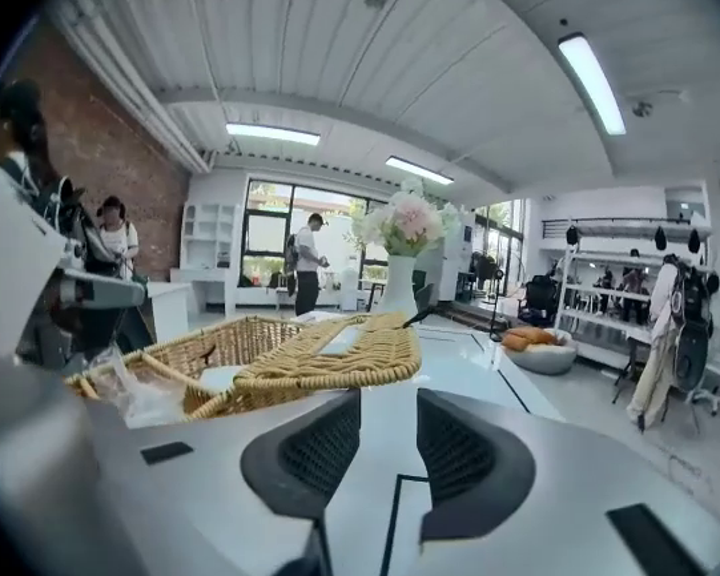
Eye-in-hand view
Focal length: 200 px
Is pixel <356, 140> nearer to the camera than pixel <337, 108>, or the other way round?
pixel <337, 108>
How far away does pixel <240, 303> sit from the point where this was shot? No need to be exact.
roughly 387 centimetres
Need to know if pixel <245, 261> is further from the camera than pixel <495, 172>. (yes/no)
yes
Pick the nearer of pixel <282, 201> and pixel <361, 289>.
pixel <282, 201>
If I drew a straight line from pixel <282, 201> to pixel <495, 172>, how long would it be? No need to be exact.
roughly 419 centimetres
